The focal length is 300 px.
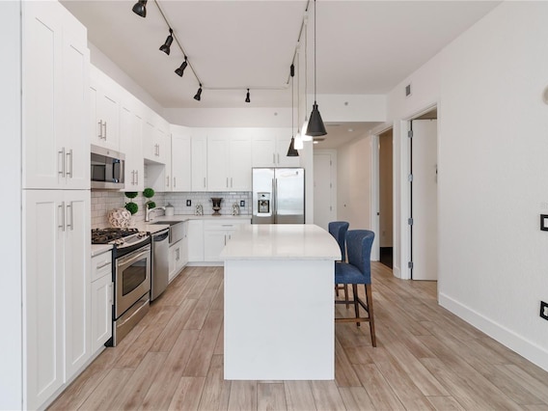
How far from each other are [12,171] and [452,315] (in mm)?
3826

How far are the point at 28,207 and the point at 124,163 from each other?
1.80 m

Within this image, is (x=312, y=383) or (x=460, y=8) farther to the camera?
(x=460, y=8)

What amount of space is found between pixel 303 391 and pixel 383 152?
5.95 m

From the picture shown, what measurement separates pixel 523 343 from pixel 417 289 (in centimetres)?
164

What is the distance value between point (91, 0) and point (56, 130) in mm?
1366

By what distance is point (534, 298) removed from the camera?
2323 millimetres

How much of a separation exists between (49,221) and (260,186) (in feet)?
11.6

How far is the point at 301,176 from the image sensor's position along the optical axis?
197 inches

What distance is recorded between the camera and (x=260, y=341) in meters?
2.05

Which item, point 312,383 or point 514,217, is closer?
point 312,383

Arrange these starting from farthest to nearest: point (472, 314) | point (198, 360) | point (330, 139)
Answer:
1. point (330, 139)
2. point (472, 314)
3. point (198, 360)

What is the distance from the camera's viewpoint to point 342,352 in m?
2.44

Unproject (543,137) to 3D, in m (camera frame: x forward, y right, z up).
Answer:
(2.23, 1.93, 0.49)

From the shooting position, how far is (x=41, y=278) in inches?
65.1

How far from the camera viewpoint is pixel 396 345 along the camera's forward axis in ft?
8.35

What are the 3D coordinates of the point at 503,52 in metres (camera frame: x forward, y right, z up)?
(2.58, 1.90, 1.27)

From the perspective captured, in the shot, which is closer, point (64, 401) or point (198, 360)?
point (64, 401)

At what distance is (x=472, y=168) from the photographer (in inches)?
117

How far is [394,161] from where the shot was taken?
14.8 ft

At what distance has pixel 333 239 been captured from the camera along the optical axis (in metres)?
2.63

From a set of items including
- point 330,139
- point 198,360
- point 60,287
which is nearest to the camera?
point 60,287

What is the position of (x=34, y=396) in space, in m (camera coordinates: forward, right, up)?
(1.61, -1.29, -1.03)
